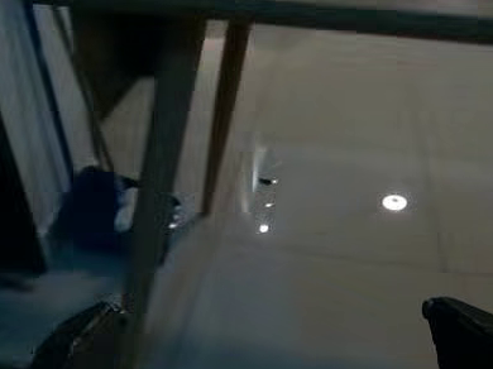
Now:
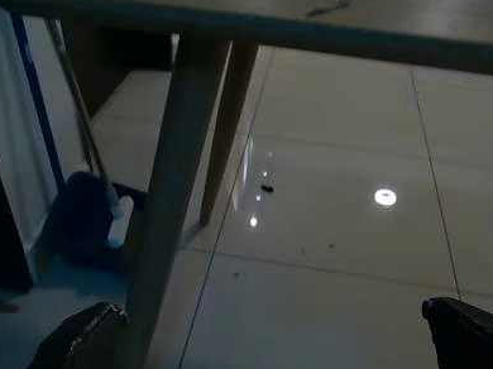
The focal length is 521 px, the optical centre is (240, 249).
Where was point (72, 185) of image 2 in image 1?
[83, 177]
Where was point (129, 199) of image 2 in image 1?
[135, 189]
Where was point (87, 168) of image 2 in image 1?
[97, 163]
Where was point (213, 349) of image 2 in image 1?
[212, 323]
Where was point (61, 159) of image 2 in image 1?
[72, 154]
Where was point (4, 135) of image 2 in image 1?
[21, 129]
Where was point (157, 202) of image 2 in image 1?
[151, 168]
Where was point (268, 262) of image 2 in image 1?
[266, 247]
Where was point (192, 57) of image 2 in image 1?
[176, 39]
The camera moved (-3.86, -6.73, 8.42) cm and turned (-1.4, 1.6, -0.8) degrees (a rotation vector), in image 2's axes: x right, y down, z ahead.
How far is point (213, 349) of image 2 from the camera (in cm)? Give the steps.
In image 1: (212, 323)
Lens distortion: small
Without the rotation = (212, 323) rotated by (1.4, -1.6, 0.8) degrees = (197, 310)
Parallax in y = 310 - 349 = -39 px
Pixels from centre = 310 - 249 = 61 px
Depth = (focal length * move down - pixels from centre * move ahead) / parallax = (521 * (-6.73) - 61 * 8.42) / (-39) = (-3506.33 - 513.62) / (-39) = -4019.95 / (-39) = 103.1 cm
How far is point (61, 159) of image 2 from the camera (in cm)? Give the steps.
In image 1: (72, 154)
Lens distortion: small
Without the rotation = (72, 154) rotated by (1.4, -1.6, 0.8) degrees = (56, 137)
Parallax in y = 137 - 159 = -22 px
Pixels from centre = 137 - 249 = -112 px
Depth = (focal length * move down - pixels from centre * move ahead) / parallax = (521 * (-6.73) - (-112) * 8.42) / (-22) = (-3506.33 - (-943.04)) / (-22) = -2563.29 / (-22) = 116.5 cm
